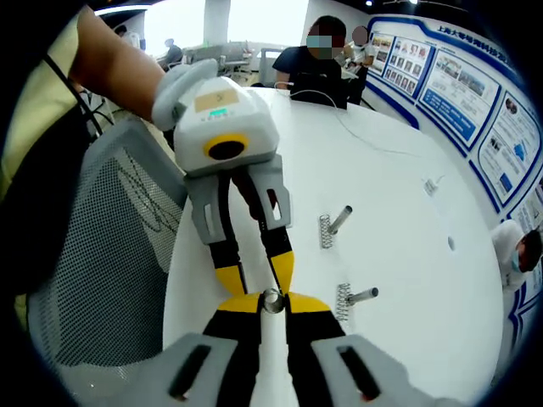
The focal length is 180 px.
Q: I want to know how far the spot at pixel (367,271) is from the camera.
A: 9in
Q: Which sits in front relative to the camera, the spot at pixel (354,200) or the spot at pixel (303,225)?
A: the spot at pixel (303,225)
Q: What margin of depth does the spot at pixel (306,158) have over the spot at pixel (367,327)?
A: 7in
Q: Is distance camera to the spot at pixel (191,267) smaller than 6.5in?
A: no
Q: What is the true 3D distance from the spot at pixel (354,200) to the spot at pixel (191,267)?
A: 12in
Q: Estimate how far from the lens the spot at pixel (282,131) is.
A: 16in
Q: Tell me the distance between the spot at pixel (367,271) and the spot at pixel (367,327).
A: 3in
